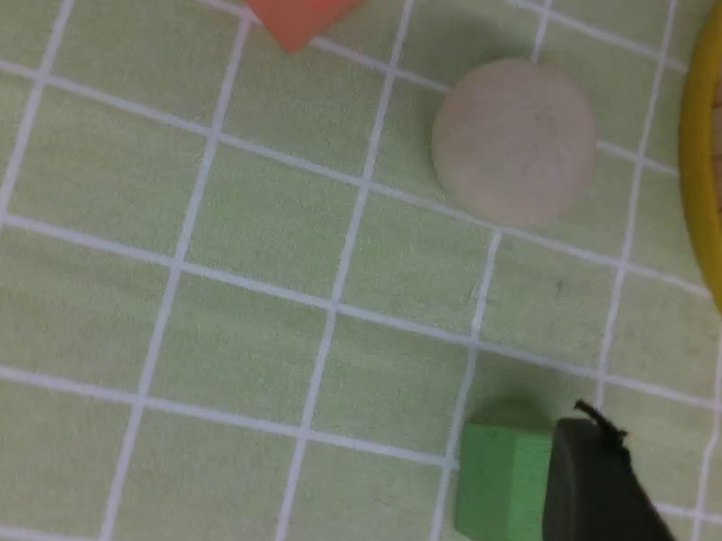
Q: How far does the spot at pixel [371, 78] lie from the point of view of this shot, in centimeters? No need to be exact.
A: 26 centimeters
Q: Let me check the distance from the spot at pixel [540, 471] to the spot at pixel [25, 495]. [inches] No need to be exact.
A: 5 inches
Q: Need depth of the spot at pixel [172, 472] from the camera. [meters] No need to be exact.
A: 0.23 meters
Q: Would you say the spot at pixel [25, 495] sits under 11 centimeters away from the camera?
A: No
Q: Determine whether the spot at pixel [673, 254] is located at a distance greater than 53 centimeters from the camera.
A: No
